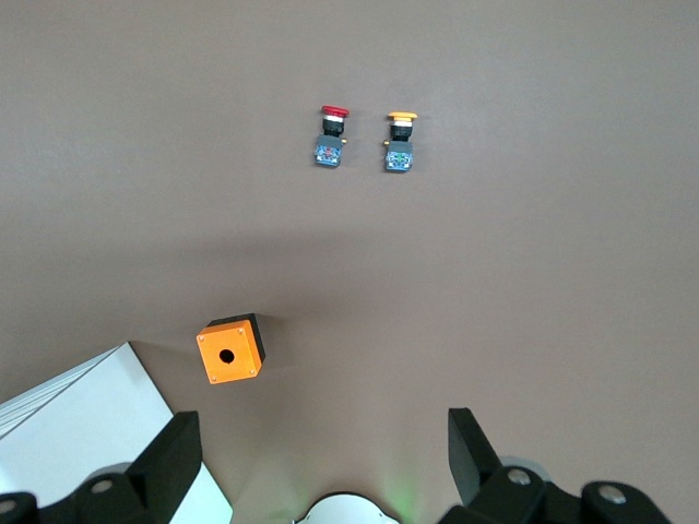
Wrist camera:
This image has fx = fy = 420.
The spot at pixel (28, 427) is 22.8cm above the tabletop.
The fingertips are 47.2cm off the tabletop.
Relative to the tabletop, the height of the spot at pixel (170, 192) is 0.0cm.
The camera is 61.8cm above the tabletop.
